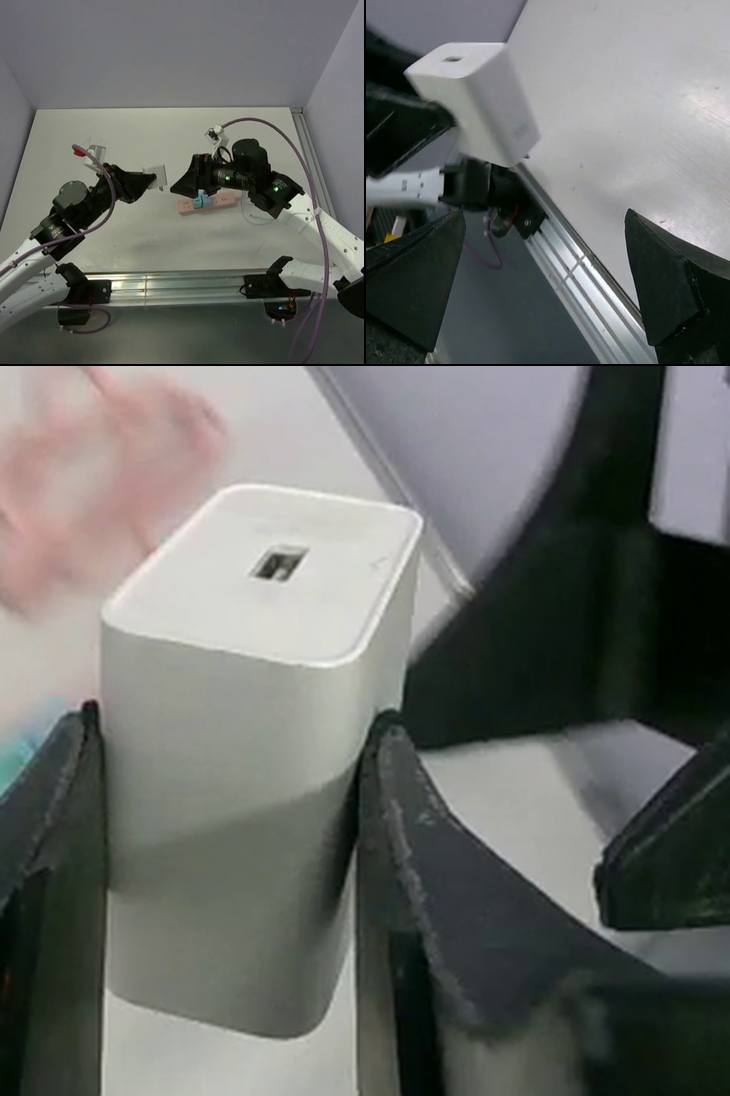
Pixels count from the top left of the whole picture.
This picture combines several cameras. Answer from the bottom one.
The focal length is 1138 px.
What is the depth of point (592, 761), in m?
0.825
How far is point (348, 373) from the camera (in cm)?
89.1
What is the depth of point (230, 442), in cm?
71.3
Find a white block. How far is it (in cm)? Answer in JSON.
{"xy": [256, 674], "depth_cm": 12.3}
